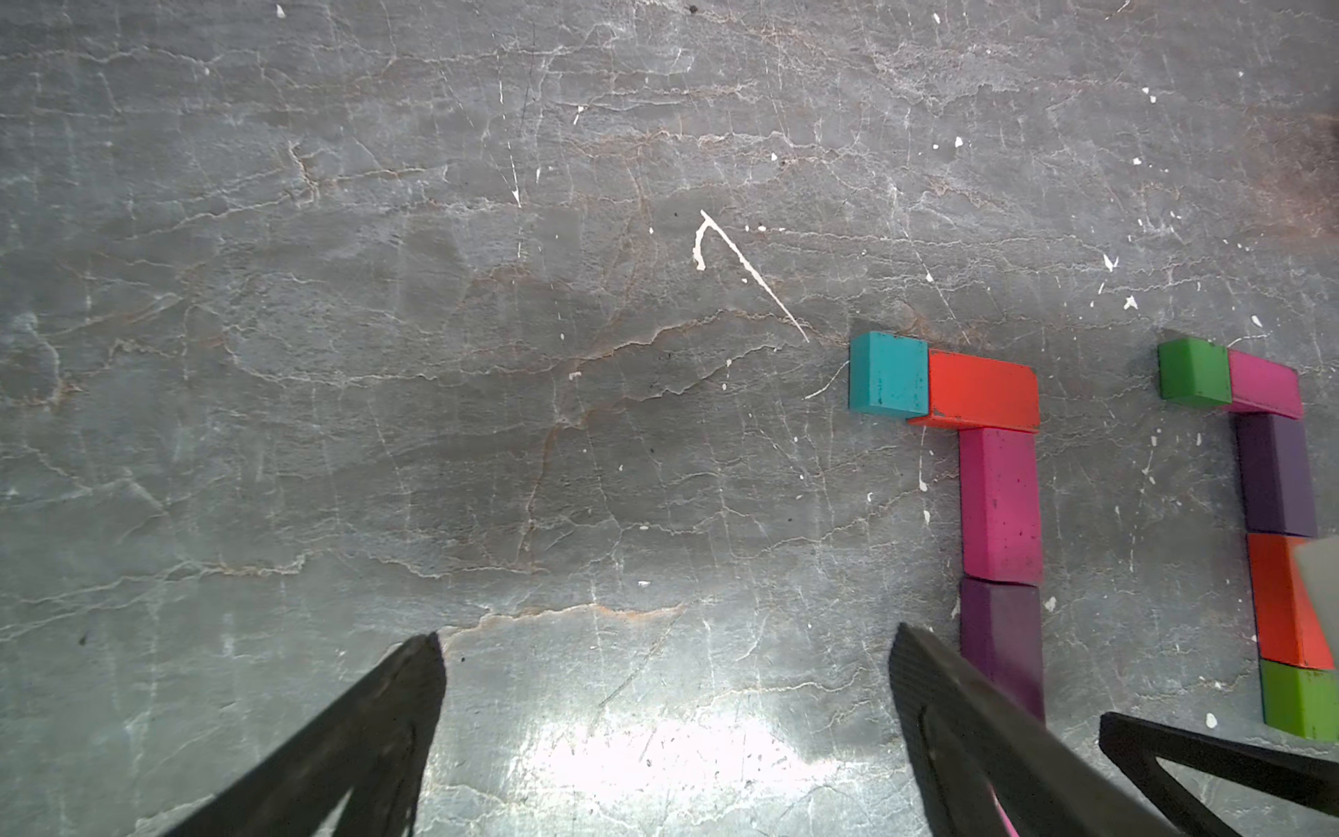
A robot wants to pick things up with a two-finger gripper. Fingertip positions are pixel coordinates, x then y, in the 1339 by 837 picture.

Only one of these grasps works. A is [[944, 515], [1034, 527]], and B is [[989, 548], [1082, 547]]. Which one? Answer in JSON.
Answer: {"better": "A", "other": "finger_hits_object"}

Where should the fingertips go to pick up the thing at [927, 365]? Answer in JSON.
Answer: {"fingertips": [[934, 481], [937, 310]]}

